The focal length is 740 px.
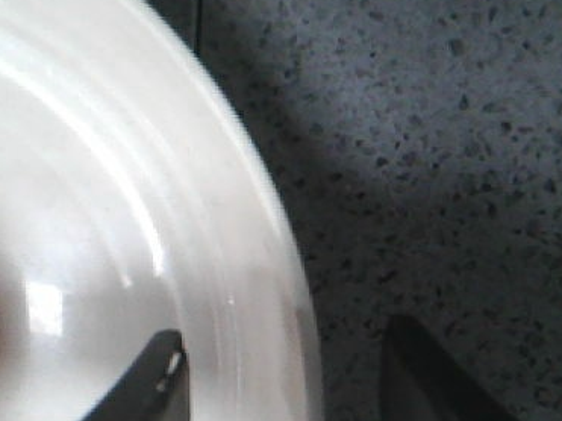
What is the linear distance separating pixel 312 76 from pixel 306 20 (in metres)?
0.012

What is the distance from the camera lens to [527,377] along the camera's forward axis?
0.158m

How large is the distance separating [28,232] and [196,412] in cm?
5.3

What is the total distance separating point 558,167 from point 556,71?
0.019m

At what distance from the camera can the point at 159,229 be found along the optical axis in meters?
0.158

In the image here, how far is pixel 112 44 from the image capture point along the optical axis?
0.140 meters

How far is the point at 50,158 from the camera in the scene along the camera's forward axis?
0.521 ft

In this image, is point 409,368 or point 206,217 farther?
point 206,217

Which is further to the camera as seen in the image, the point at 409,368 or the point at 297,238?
the point at 297,238

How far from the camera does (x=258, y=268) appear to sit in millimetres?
143

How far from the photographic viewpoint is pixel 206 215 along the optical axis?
151 mm

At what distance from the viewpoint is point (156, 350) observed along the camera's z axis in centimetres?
10.6

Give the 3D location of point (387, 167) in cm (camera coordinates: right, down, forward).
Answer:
(2.2, -0.9, 15.6)

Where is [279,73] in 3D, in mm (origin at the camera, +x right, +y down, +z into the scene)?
(0, -29, 156)

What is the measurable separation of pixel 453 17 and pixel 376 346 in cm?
7.0

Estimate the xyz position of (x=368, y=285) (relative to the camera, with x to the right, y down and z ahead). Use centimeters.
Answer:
(1.9, 1.6, 15.9)

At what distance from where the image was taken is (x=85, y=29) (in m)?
0.142

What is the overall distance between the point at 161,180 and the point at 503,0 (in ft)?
0.260

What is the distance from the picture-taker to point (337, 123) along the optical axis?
156mm

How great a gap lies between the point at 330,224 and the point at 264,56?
3.8cm
